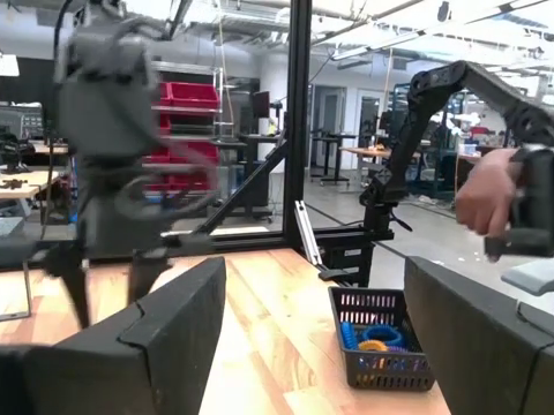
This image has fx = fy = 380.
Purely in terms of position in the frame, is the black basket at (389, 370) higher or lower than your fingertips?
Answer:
lower
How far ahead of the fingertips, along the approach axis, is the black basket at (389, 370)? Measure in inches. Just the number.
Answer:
8.0
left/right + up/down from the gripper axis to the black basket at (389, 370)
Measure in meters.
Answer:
right: 0.096 and down: 0.225
